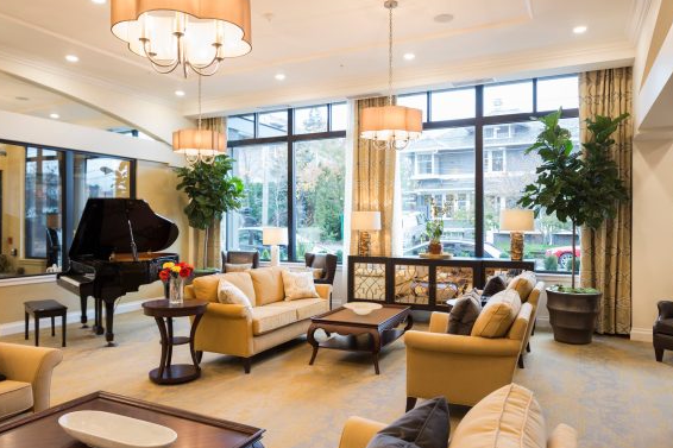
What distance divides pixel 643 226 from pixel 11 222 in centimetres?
798

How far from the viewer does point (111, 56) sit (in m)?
6.44

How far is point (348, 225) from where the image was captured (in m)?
7.70

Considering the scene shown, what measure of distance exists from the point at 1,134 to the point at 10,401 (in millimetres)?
4719

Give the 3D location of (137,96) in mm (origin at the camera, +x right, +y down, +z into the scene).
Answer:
(-3274, -2092, 8049)

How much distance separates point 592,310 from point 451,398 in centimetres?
301

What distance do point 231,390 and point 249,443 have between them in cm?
212

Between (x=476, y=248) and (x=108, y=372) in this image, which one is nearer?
(x=108, y=372)

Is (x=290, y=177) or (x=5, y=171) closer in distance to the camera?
(x=5, y=171)

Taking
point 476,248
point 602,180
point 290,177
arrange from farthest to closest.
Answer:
point 290,177, point 476,248, point 602,180

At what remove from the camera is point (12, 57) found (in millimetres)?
6280

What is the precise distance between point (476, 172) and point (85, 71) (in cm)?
584

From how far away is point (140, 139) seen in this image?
809 centimetres

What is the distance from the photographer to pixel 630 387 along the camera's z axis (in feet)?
13.7

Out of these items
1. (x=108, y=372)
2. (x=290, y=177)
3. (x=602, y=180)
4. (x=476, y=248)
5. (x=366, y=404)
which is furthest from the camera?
(x=290, y=177)

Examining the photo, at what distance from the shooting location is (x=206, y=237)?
882 centimetres

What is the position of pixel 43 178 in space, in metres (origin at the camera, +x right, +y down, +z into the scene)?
(-4.10, -0.63, 6.86)

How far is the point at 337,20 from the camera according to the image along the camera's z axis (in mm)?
5383

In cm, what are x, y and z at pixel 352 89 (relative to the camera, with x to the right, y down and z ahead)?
(25, -207, 749)

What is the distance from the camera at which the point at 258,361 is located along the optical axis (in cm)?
494

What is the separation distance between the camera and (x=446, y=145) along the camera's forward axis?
7315 mm

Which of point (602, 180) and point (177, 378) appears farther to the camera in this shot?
point (602, 180)

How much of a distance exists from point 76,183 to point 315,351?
479 centimetres
